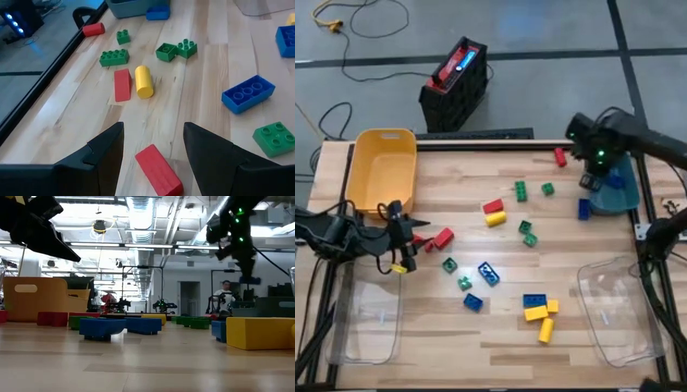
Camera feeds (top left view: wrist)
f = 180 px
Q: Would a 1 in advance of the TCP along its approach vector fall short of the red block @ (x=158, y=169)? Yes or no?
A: Yes
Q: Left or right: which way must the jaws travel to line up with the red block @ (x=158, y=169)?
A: Right
